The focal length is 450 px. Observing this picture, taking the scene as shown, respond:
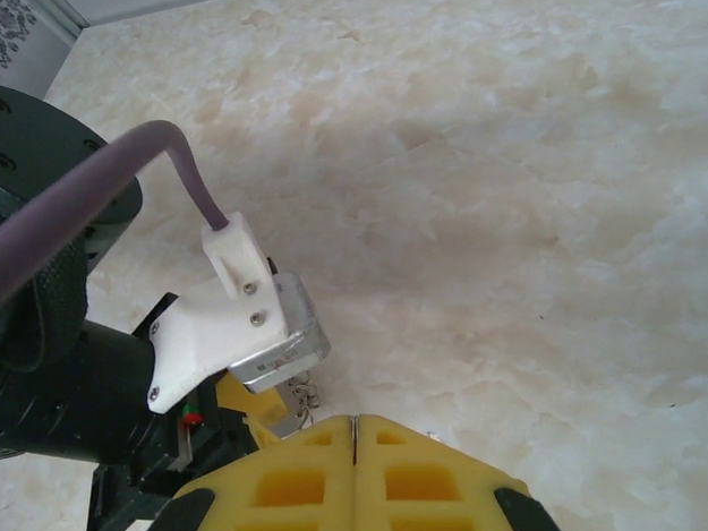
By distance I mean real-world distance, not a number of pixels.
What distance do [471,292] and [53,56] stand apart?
82.4cm

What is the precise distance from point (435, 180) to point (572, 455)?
21.6cm

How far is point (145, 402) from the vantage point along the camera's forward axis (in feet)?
0.615

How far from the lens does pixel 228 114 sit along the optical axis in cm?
49.1

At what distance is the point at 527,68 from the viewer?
37.2cm

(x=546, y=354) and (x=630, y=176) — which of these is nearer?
(x=546, y=354)

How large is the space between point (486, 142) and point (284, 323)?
0.830 ft

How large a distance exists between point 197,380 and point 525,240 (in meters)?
0.235

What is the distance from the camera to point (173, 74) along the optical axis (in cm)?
56.6

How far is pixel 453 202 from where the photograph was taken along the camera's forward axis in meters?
0.346

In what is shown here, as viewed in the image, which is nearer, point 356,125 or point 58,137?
point 58,137

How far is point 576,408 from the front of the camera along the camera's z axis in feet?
0.852

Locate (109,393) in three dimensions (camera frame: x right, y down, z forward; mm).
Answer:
(-99, 52, 178)

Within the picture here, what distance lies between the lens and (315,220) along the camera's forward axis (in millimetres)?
387

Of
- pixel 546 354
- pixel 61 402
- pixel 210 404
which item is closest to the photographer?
pixel 61 402

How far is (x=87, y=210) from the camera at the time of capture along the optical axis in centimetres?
7.4

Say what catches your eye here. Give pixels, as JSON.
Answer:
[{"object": "purple cable", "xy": [93, 181]}]

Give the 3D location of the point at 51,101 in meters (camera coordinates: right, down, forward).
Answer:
(-0.452, -0.245, 0.661)
